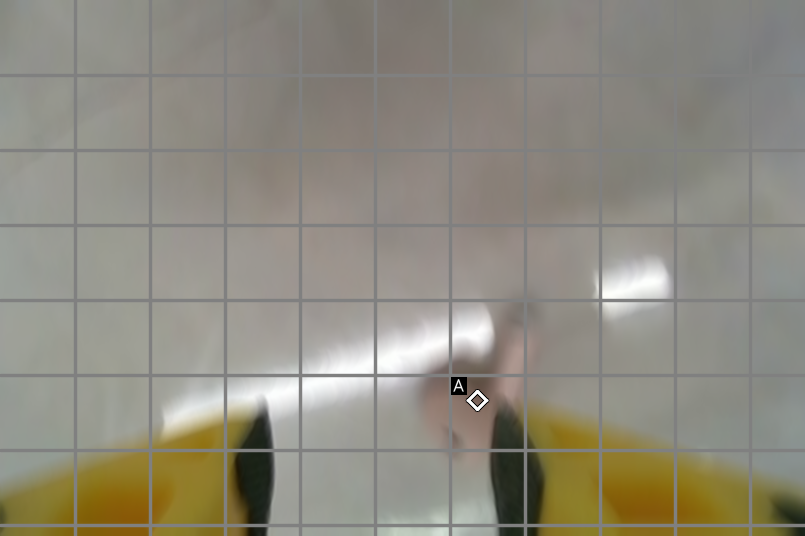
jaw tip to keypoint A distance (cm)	4.3
